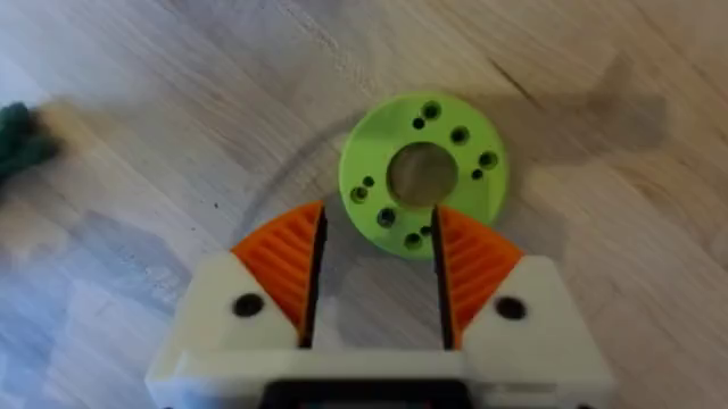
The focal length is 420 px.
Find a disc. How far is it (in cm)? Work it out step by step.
Location: (423, 155)
Edge pixels: (348, 213), (495, 130)
Size in the image = √((495 - 348)² + (213 - 130)²) = 169 px
True size ≈ 8.8 cm
Depth = focal length × true size / size in the image = 420 × 8.8 / 169 = 21.9 cm
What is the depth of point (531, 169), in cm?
23.2
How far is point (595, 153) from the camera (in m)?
0.227
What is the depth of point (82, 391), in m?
0.281
